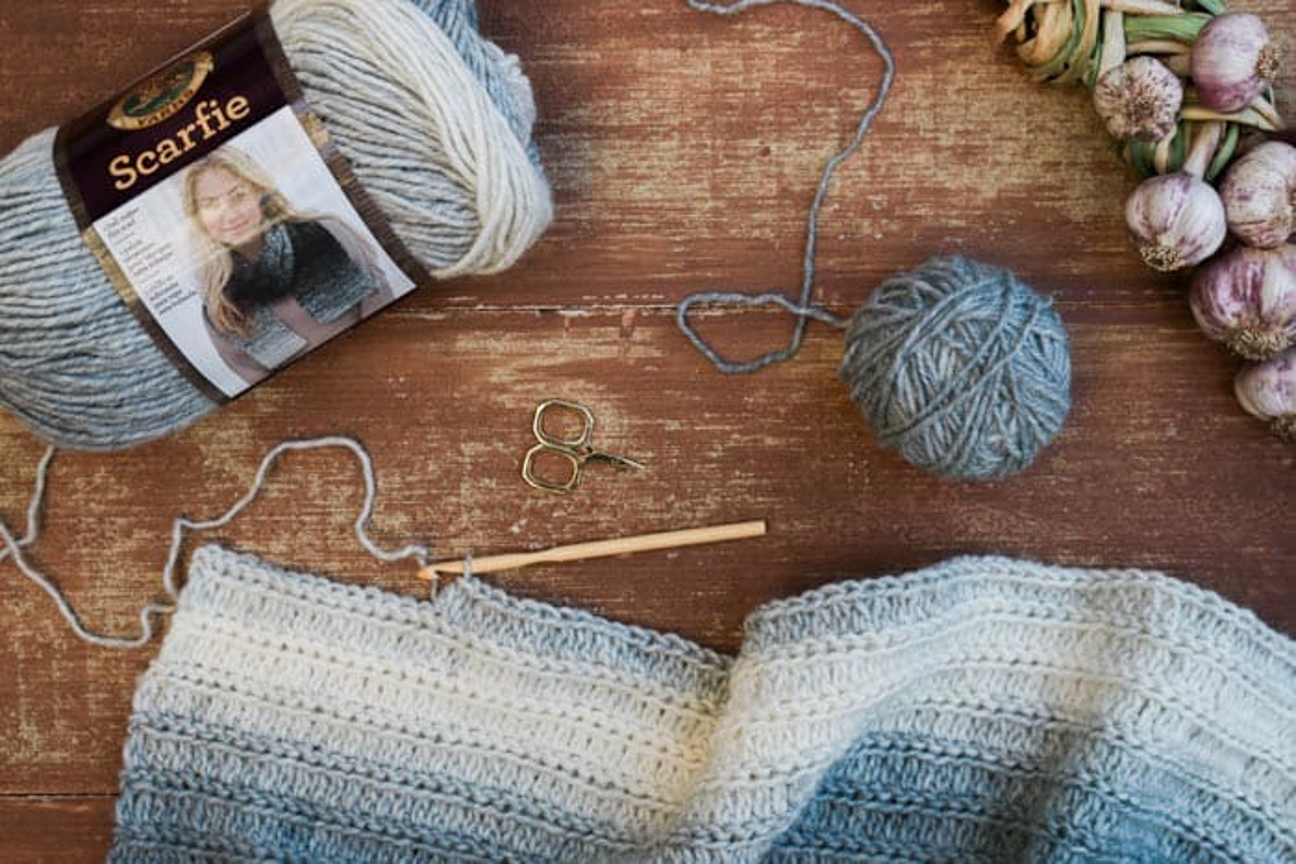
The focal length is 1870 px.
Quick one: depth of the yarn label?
The camera is 739mm from the yarn label.
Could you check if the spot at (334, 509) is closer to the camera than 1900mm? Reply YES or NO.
YES
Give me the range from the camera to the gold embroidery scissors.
It's roughly 820mm from the lens.
